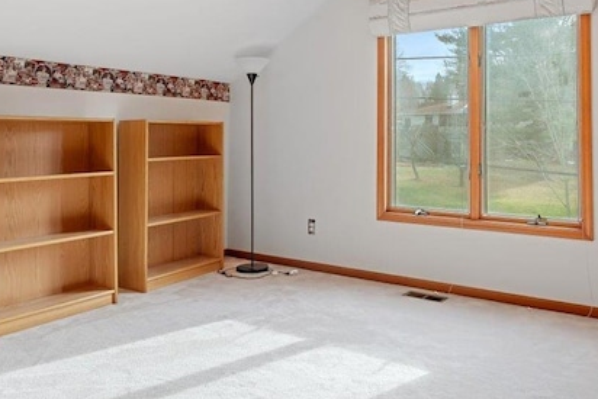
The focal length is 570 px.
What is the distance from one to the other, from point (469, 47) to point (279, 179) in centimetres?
200

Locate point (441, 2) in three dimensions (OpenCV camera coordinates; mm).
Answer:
(1013, -1398, 3969)

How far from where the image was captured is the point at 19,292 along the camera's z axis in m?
3.85

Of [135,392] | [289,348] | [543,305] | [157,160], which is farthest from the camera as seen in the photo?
[157,160]

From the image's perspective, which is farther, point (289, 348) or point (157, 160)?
point (157, 160)

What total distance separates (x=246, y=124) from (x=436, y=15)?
2.05 metres

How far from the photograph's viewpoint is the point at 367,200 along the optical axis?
178 inches

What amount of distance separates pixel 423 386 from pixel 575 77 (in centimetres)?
230

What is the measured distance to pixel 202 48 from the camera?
4.64m

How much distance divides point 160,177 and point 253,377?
8.23 ft

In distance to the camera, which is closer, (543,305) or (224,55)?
(543,305)

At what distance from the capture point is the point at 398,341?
313 centimetres

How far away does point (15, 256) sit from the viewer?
12.5ft

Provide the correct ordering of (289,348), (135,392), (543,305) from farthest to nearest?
(543,305) → (289,348) → (135,392)

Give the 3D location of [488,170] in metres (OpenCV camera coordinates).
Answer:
(1.36, -0.21, 3.99)

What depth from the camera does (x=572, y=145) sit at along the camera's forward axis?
11.8 feet

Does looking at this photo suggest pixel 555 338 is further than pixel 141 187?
No

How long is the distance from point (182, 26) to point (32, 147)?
4.33 ft

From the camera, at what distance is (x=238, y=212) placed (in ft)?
17.9

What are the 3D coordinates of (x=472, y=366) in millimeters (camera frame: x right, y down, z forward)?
(855, 822, 2752)

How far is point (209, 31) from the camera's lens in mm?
4452

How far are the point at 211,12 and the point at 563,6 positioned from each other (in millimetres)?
2426

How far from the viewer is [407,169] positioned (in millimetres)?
4431
